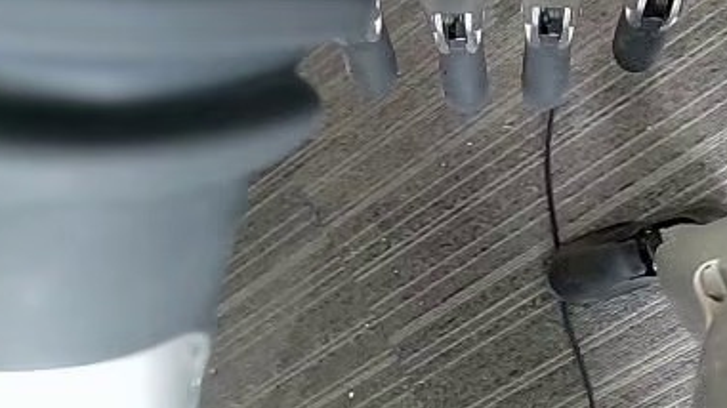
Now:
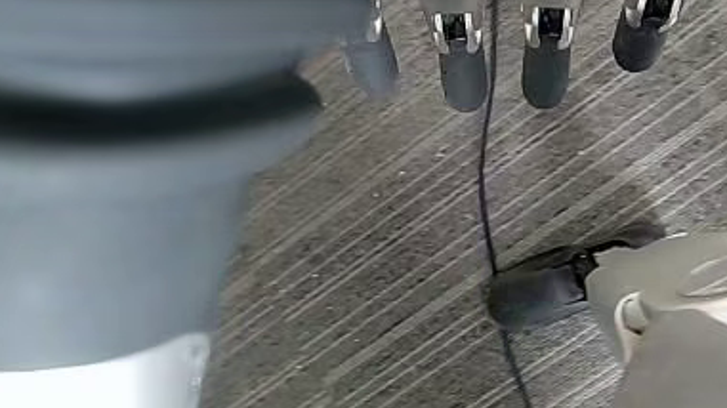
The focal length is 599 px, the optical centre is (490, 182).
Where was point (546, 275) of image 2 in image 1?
[609, 249]
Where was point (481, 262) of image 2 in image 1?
[544, 234]
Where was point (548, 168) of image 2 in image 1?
[615, 143]
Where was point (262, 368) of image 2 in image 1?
[332, 325]
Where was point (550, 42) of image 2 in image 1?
on the gripper
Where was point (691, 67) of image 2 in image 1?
out of view
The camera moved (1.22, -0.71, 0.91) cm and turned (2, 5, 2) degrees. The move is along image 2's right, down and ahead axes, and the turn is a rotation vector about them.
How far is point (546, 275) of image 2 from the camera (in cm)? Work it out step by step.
Match in image 1: (609, 249)
Lens distortion: small
With the camera's turn undone = (609, 249) rotated by (-2, -5, -2) degrees = (558, 266)
Disparity in x = 558 - 546 = 12 px
Pixels from centre = 558 - 490 = 68 px
Depth = (focal length · move right - pixels from centre · move ahead) / disparity = (599 · 1.22 - 68 · 0.91) / 12 = (730.78 - 61.88) / 12 = 668.9 / 12 = 55.7 cm
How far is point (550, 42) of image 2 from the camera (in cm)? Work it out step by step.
Match in image 1: it moves with the camera, so can't triangulate
Depth ≈ 24.4 cm
